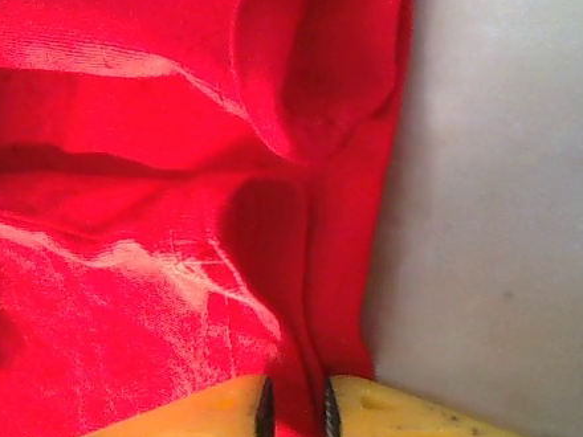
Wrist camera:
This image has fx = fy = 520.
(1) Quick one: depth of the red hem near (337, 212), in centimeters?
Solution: Depth: 8.4 centimeters.
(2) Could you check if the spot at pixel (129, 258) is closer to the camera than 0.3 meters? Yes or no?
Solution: Yes.
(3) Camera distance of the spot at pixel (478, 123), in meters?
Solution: It's roughly 0.070 meters from the lens.
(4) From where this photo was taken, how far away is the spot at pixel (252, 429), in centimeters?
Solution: It's 7.2 centimeters away.
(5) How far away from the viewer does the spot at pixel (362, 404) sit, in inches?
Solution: Depth: 3.1 inches.
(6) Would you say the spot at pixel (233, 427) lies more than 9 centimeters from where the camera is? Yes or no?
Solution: No.
